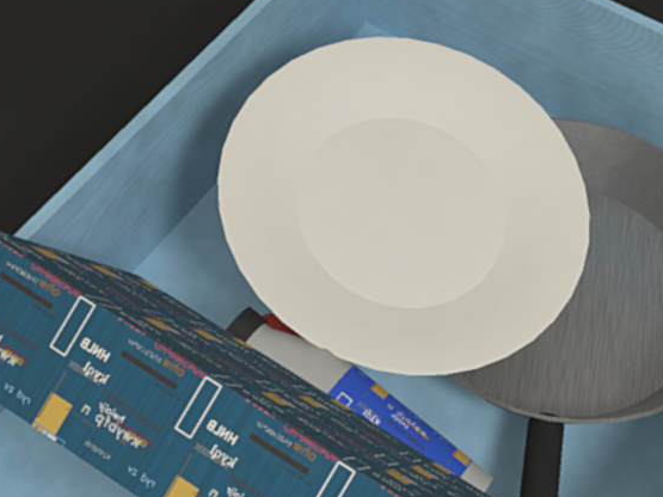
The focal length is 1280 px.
[INFO] the spot at <618, 26> depth (from camera): 84.8 centimeters.
[INFO] estimated 3D distance, the spot at <483, 186> to the plate at <404, 206>: 5.4 centimeters.
[INFO] the plate at <404, 206> distance from lens: 77.7 centimeters.
[INFO] the spot at <483, 186> distance from viewpoint: 79.2 centimeters.
[INFO] farther from lens, the spot at <498, 161> or the spot at <486, 47>: The spot at <486, 47>.
[INFO] camera range to the spot at <571, 171>: 78.8 centimeters.
